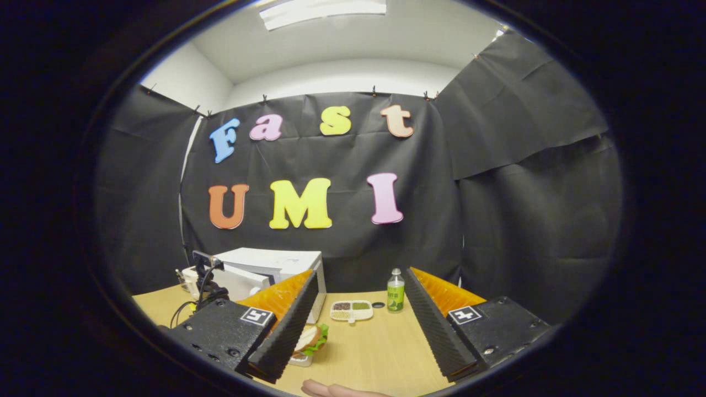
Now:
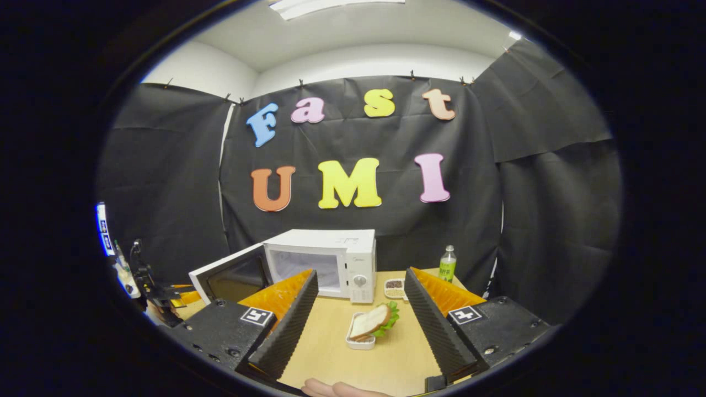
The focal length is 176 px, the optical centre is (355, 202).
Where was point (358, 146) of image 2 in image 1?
[311, 166]
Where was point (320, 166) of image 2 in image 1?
[272, 186]
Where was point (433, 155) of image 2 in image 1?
[386, 174]
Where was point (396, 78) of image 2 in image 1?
[357, 94]
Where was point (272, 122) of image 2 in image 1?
[233, 138]
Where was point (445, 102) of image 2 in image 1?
[404, 119]
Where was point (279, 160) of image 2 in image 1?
[235, 177]
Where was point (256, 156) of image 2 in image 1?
[214, 172]
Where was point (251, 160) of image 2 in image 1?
[210, 175]
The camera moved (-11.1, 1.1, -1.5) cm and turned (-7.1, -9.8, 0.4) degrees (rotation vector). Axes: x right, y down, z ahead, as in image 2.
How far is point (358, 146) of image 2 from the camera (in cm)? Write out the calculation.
Same point in image 1: (311, 166)
Lens distortion: too large to triangulate
Depth by eye ≈ 96.6 cm
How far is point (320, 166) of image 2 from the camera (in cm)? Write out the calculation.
Same point in image 1: (272, 186)
Lens distortion: too large to triangulate
Depth by eye ≈ 99.5 cm
